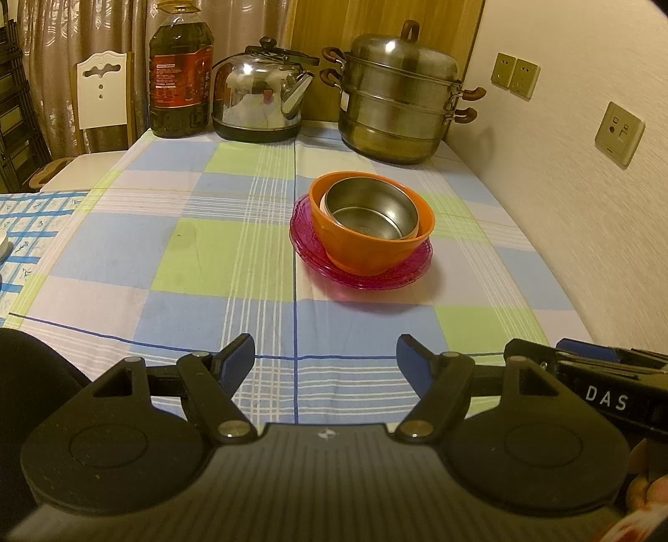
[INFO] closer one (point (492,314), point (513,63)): Point (492,314)
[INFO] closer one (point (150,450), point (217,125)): Point (150,450)
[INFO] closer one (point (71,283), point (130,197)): Point (71,283)
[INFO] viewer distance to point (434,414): 2.5 in
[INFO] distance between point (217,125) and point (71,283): 19.8 in
